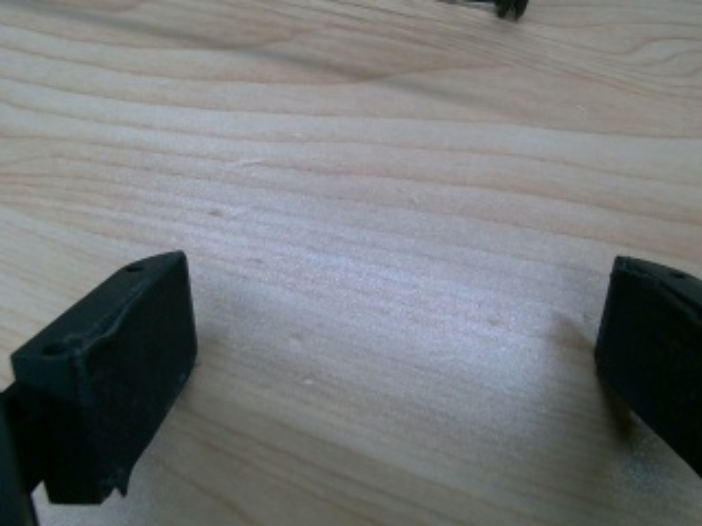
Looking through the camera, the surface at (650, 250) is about 11 cm away.
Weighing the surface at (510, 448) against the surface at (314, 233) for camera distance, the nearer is the surface at (510, 448).
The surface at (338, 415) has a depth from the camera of 9 cm.
